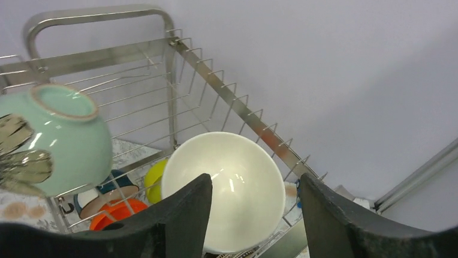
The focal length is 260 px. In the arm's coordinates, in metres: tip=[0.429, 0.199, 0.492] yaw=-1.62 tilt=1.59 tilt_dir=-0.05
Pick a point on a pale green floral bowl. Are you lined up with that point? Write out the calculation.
Pale green floral bowl: at (55, 137)
Spot straight below the gripper: (225, 248)
Error right in the picture ~ -0.154 m
Error up in the picture ~ 0.061 m
Picture right, in the arm's axes = (cos(yaw), sin(yaw)) = (cos(-1.62), sin(-1.62)) = (-0.049, -0.999)
Picture up, in the arm's axes = (-sin(yaw), cos(yaw)) = (0.999, -0.049)
Move = error right * picture right + error up * picture up = -0.154 * (-0.049, -0.999) + 0.061 * (0.999, -0.049) = (0.068, 0.151) m
Goal = tip + move = (0.429, 0.199) + (0.068, 0.151) = (0.497, 0.350) m
Distance to move = sqrt(0.068**2 + 0.151**2) = 0.166 m
Lined up (within 0.02 m)? 0.166 >= 0.02, so no
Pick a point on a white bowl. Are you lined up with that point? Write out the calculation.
White bowl: at (221, 154)
Spot straight below the gripper: (225, 248)
Error right in the picture ~ -0.015 m
Error up in the picture ~ 0.091 m
Picture right, in the arm's axes = (cos(yaw), sin(yaw)) = (cos(-1.62), sin(-1.62)) = (-0.049, -0.999)
Picture up, in the arm's axes = (-sin(yaw), cos(yaw)) = (0.999, -0.049)
Move = error right * picture right + error up * picture up = -0.015 * (-0.049, -0.999) + 0.091 * (0.999, -0.049) = (0.092, 0.011) m
Goal = tip + move = (0.429, 0.199) + (0.092, 0.011) = (0.521, 0.210) m
Distance to move = sqrt(0.092**2 + 0.011**2) = 0.093 m
Lined up (within 0.02 m)? 0.093 >= 0.02, so no
